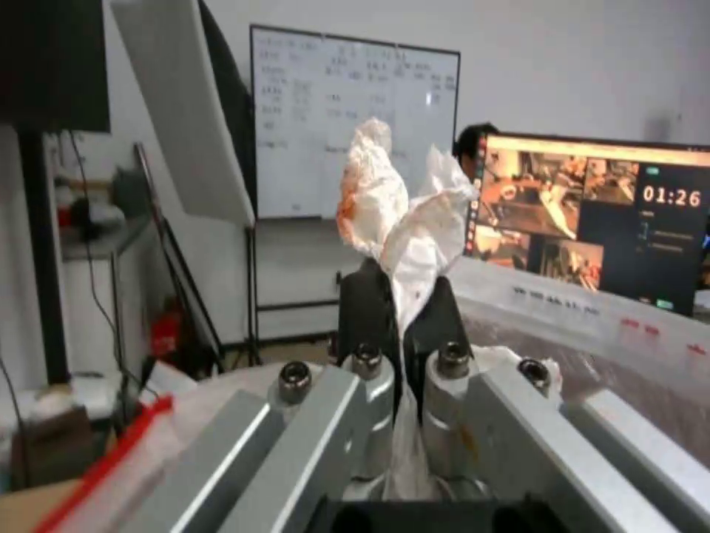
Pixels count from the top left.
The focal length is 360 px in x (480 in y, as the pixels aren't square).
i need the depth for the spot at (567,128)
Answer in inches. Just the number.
130.4

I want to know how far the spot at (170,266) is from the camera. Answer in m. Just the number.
2.407

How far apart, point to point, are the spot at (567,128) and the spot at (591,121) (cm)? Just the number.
29.2

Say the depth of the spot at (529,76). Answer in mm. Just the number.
3074

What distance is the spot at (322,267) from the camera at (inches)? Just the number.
112.7

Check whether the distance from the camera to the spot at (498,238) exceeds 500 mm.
Yes

